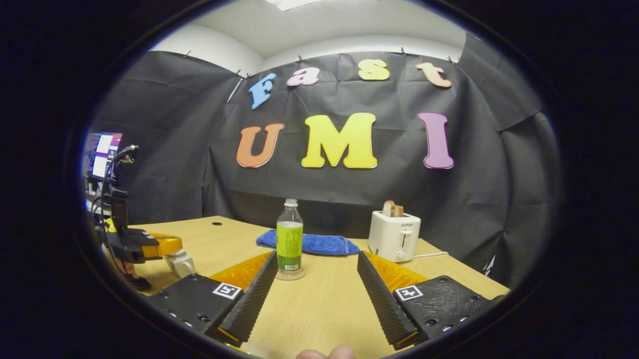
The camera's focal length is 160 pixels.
Q: So how much further back is the point at <234, 99> than the point at <291, 89>, then? Reply in plain English.
A: The front-to-back separation from the point at <291, 89> back to the point at <234, 99> is 20.3 cm.
Q: What margin of depth does the point at <315, 134> have over the point at <254, 266>? Reply in plain English.
A: With the point at <254, 266> set to zero depth, the point at <315, 134> sits at 67.3 cm.
Q: Please give distance of the point at <236, 210> from the point at <290, 97>. Reply in plain English.
A: The 3D distance between the point at <236, 210> and the point at <290, 97> comes to 88.3 cm.
Q: Taking the point at <342, 103> as the closer one, how much farther is the point at <290, 97>? Reply in plain English.
A: The extra depth of the point at <290, 97> over the point at <342, 103> is 13.1 cm.
Q: distance camera the point at <236, 210>
Reply in plain English.
A: The point at <236, 210> has a depth from the camera of 87.4 cm.
